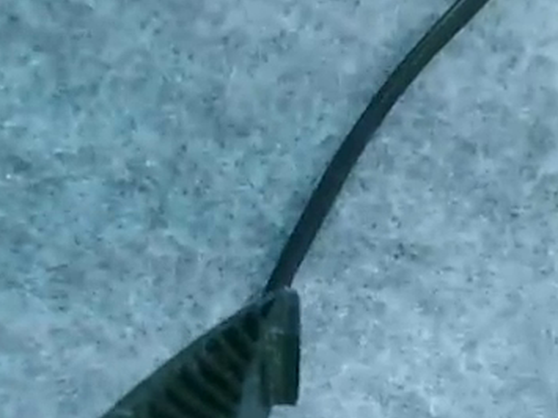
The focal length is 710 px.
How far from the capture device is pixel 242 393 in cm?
10.4

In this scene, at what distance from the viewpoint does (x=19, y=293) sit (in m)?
0.145

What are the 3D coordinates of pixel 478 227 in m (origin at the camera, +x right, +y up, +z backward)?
(0.041, -0.004, -0.142)

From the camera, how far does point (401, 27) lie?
0.139m

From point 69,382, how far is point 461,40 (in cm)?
10.3

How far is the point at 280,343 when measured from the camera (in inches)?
4.56

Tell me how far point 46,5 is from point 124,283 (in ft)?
0.182

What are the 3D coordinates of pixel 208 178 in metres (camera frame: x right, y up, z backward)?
(-0.014, 0.006, -0.143)

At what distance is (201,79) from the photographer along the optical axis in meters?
0.141

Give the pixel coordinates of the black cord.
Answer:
[387,107]

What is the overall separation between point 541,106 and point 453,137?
0.063 feet

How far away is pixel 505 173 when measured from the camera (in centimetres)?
14.1

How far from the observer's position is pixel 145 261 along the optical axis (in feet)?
0.472

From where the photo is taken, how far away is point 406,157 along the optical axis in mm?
141

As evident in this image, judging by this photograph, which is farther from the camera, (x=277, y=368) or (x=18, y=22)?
(x=18, y=22)

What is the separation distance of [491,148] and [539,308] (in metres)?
0.035
